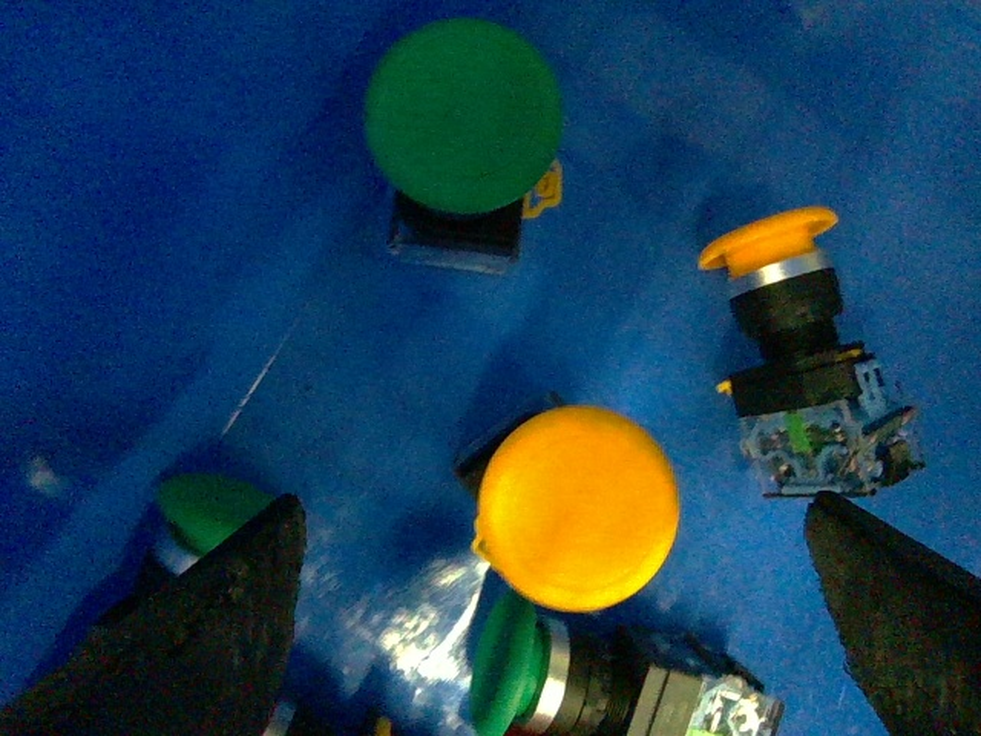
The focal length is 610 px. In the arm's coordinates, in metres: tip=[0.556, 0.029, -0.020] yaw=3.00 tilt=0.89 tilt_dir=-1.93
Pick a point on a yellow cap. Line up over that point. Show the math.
Yellow cap: pixel (577, 502)
Going straight down, the gripper lands at: (524, 512)
Error right in the image ≈ 0.010 m
Error up in the image ≈ 0.002 m
Image right, in the arm's axes = (cos(yaw), sin(yaw)) = (cos(3.00), sin(3.00)) = (-0.990, 0.141)
Image up, in the arm's axes = (-sin(yaw), cos(yaw)) = (-0.141, -0.990)
Move = error right × image right + error up × image up = 0.010 × (-0.990, 0.141) + 0.002 × (-0.141, -0.990) = (-0.010, -0.001) m
Target = tip + move = (0.556, 0.029) + (-0.010, -0.001) = (0.546, 0.028) m
Distance to move = √((-0.010)² + (-0.001)²) = 0.010 m
Already lined up (within 0.02 m)? 0.010 < 0.02, so yes
